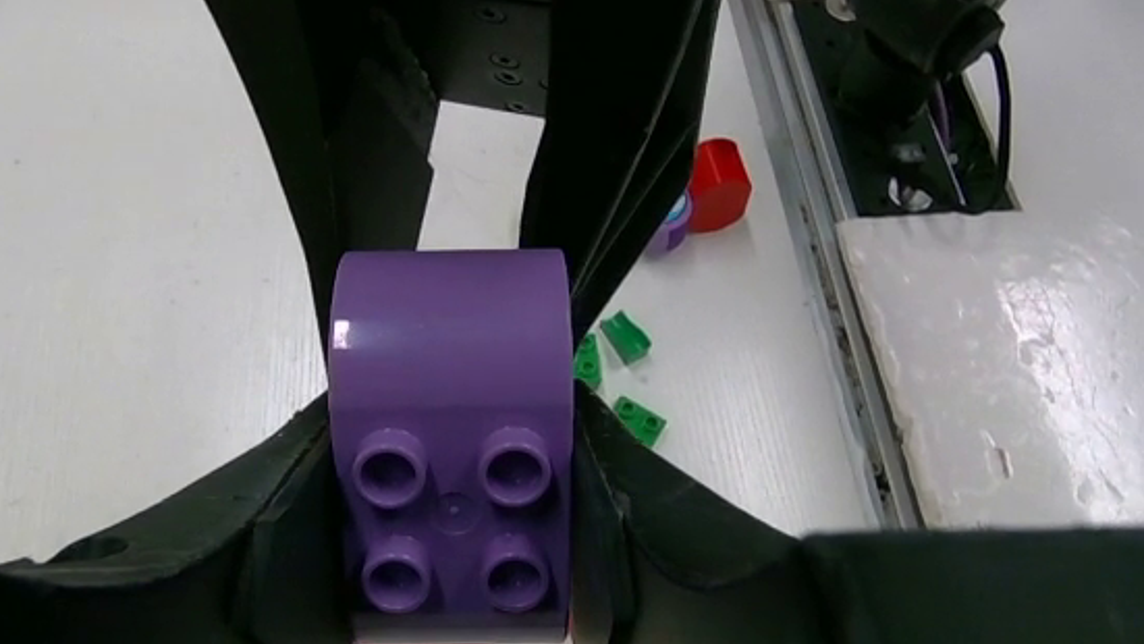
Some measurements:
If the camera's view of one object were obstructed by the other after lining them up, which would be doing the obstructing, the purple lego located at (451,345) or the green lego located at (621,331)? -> the purple lego
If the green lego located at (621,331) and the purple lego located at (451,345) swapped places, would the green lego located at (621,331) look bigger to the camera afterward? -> yes
